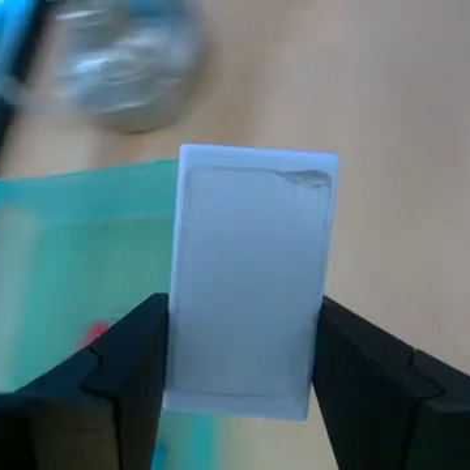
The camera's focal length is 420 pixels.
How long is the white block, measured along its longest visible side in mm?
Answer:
60mm.
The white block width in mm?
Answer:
33mm.
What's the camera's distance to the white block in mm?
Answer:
91mm.
